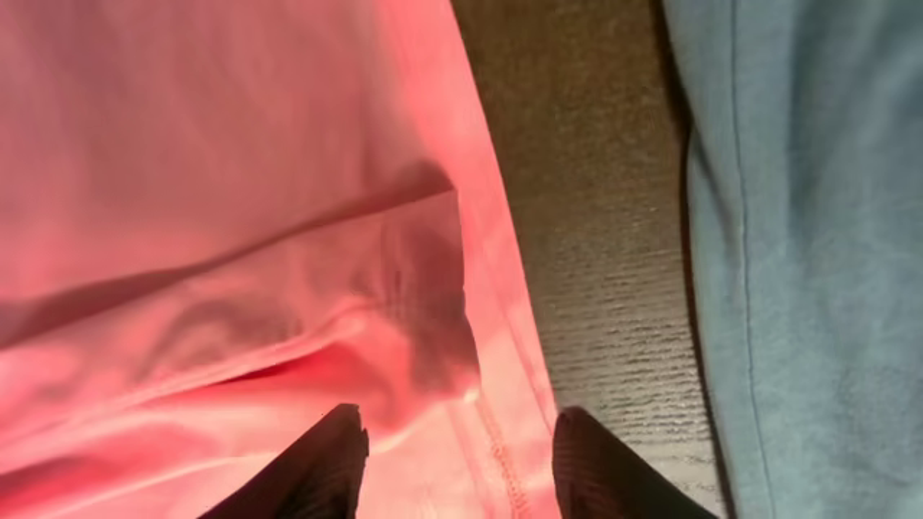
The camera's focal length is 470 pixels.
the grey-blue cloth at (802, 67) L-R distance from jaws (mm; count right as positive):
85
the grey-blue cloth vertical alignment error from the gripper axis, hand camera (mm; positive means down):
-67
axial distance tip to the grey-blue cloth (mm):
53
